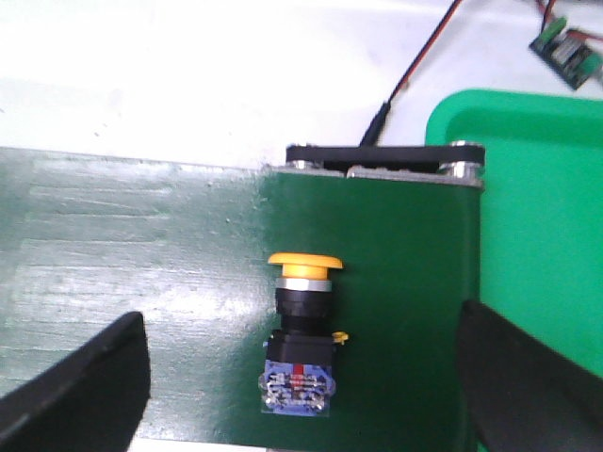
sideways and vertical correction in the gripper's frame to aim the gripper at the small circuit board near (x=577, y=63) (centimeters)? right 20.2 cm, up 5.4 cm
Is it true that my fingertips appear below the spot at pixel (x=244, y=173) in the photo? yes
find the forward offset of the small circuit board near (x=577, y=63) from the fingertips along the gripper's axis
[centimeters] roughly 26.9 cm
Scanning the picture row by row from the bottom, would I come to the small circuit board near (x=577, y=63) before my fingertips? no
